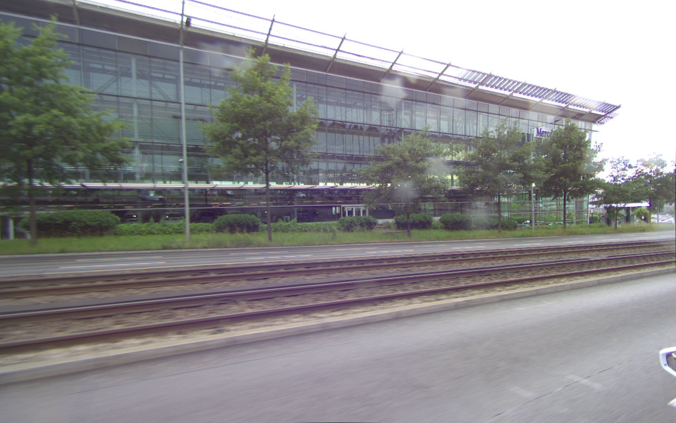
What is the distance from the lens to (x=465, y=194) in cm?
3558

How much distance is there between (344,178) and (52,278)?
3441cm

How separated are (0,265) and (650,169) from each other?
6951 cm

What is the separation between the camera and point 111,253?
1623 cm

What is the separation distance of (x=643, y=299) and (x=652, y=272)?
4.21 m

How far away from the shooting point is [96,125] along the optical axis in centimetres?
1792

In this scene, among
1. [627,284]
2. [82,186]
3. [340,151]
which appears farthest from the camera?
[340,151]

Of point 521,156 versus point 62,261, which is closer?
point 62,261

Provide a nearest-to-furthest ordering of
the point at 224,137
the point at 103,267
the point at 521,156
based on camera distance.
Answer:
the point at 103,267
the point at 224,137
the point at 521,156

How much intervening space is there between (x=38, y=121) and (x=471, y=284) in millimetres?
17519

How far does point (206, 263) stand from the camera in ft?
34.3

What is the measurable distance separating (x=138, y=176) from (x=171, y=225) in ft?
27.1

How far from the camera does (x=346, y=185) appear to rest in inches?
1622

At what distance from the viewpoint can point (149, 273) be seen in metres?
8.89

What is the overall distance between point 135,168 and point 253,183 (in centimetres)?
1017

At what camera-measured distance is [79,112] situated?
65.6 ft

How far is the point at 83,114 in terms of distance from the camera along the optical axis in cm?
1660

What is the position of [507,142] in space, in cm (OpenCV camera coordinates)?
(1619, -664, 3354)

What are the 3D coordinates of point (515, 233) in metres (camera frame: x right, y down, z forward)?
(17.41, 1.82, 34.50)

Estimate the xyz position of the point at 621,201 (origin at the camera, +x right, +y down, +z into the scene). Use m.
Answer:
(38.01, -1.65, 46.87)

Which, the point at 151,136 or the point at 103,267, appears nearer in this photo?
the point at 103,267

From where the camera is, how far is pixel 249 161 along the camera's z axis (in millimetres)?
19862

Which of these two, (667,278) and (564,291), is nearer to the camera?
(564,291)
